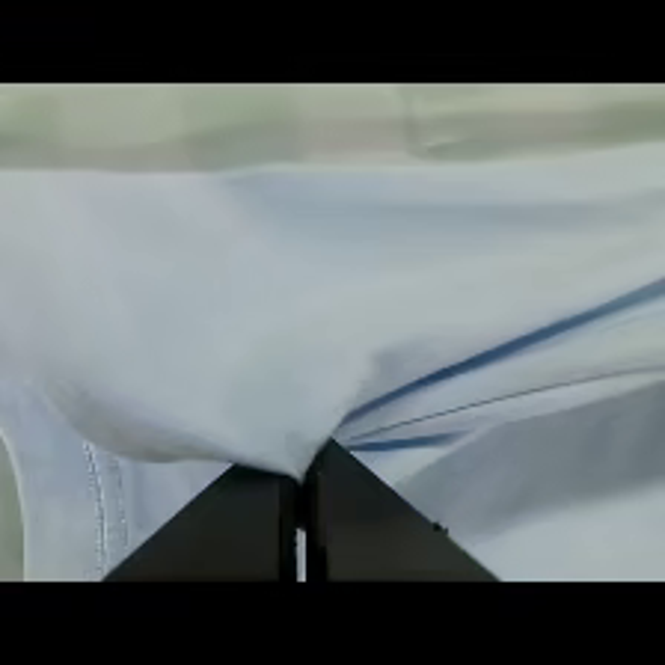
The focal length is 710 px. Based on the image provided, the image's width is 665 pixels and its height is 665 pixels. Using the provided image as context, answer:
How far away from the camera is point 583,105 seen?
27.9cm

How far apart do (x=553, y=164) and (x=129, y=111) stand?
0.156 m

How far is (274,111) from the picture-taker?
24.6 centimetres

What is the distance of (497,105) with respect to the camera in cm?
26.9

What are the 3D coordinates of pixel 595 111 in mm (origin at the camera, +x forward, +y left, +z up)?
(280, -112, 92)

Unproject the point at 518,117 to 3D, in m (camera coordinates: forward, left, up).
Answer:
(0.271, -0.079, 0.086)

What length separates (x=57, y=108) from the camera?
0.746 feet

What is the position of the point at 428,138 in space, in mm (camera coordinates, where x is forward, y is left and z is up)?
(261, -44, 75)

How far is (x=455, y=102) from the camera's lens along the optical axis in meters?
0.264

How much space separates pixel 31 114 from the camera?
22.5 cm

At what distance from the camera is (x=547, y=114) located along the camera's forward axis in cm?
27.4

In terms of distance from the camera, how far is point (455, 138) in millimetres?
264

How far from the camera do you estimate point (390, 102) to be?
257 mm
